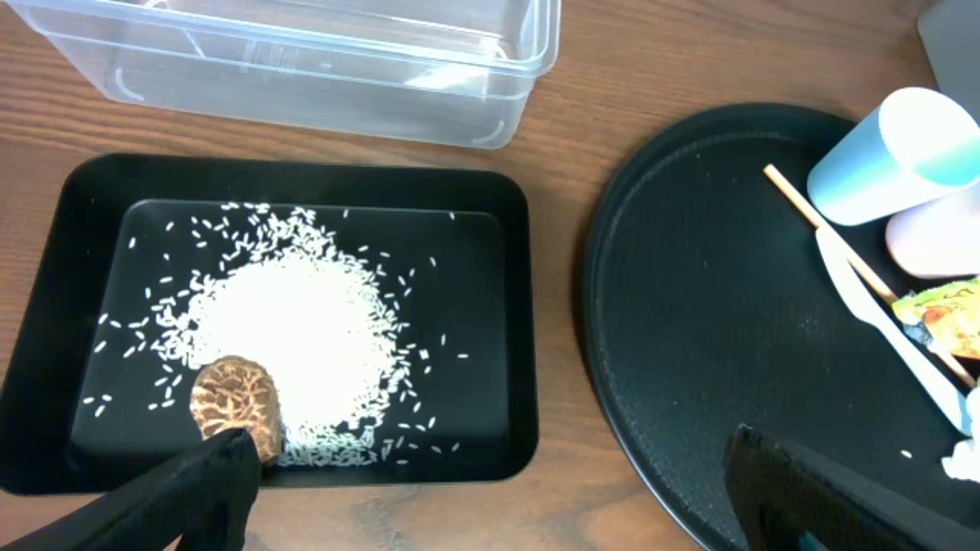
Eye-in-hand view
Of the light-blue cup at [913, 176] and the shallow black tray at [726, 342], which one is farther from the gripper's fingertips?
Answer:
the light-blue cup
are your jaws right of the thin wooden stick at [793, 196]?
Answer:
no
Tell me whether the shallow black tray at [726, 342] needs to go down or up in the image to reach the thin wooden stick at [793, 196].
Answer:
up
